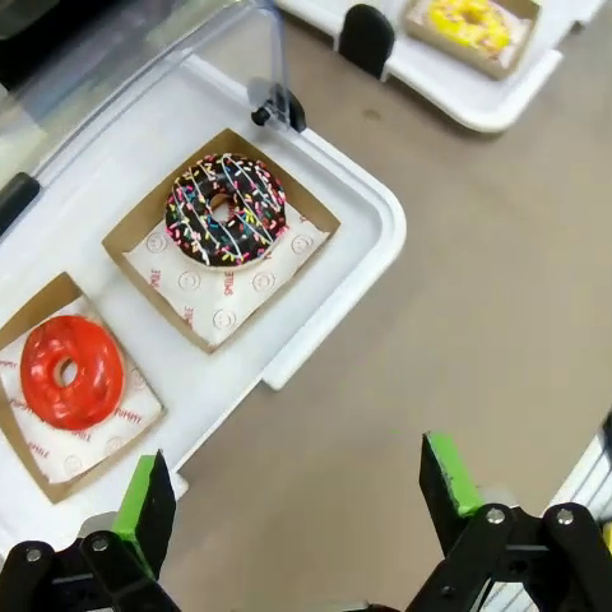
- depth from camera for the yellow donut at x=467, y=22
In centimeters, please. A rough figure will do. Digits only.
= 38
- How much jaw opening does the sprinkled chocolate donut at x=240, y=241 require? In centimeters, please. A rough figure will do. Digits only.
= 9
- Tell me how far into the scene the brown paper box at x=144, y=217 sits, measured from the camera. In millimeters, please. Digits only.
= 359
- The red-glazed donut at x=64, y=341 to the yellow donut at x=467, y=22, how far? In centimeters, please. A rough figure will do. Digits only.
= 48
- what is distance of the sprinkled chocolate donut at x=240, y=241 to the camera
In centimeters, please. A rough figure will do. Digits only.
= 34
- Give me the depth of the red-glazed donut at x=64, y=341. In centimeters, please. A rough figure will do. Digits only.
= 32
